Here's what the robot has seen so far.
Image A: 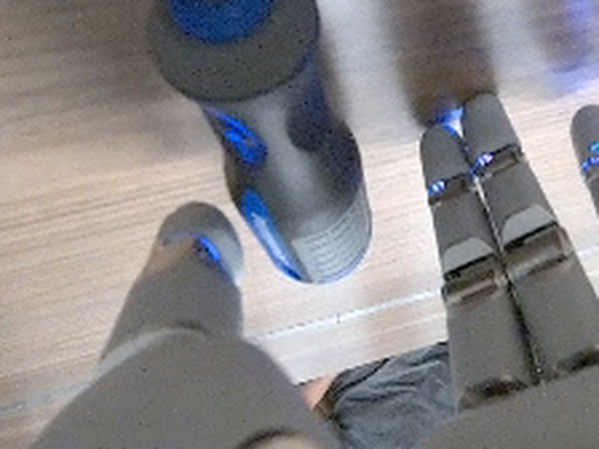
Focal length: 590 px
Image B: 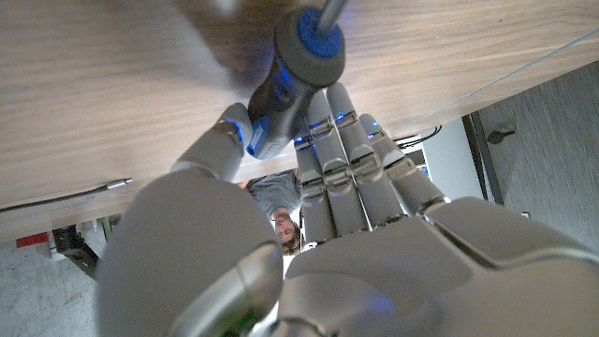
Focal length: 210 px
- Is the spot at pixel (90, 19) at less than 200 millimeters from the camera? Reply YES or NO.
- YES.
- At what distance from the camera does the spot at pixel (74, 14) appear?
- Roughly 89 millimeters.
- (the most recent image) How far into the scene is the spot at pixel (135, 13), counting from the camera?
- About 95 millimeters from the camera.
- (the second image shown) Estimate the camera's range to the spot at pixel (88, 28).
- Looks like 96 millimeters.
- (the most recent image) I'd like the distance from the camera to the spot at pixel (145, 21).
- Looks like 100 millimeters.
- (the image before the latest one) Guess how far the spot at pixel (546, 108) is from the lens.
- About 187 millimeters.
